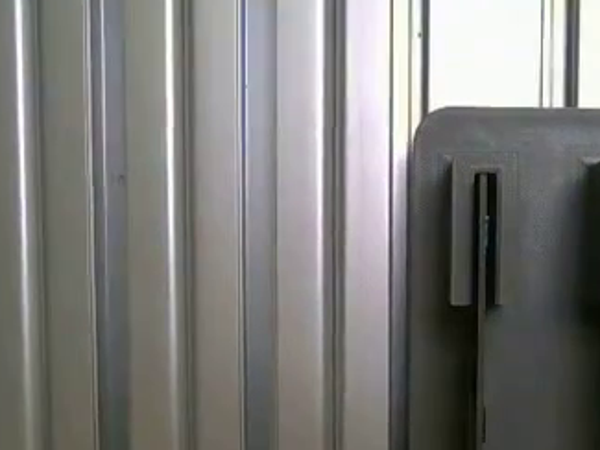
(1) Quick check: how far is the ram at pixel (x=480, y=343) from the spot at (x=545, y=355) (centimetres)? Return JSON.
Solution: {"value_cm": 2.9}
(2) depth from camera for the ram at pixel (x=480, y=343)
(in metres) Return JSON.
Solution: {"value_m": 0.160}
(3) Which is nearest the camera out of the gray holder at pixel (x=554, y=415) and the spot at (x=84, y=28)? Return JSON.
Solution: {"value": "gray holder at pixel (x=554, y=415)"}
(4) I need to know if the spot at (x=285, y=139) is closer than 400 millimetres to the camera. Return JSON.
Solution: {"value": true}
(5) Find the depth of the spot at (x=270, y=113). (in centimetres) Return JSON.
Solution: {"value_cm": 20.2}
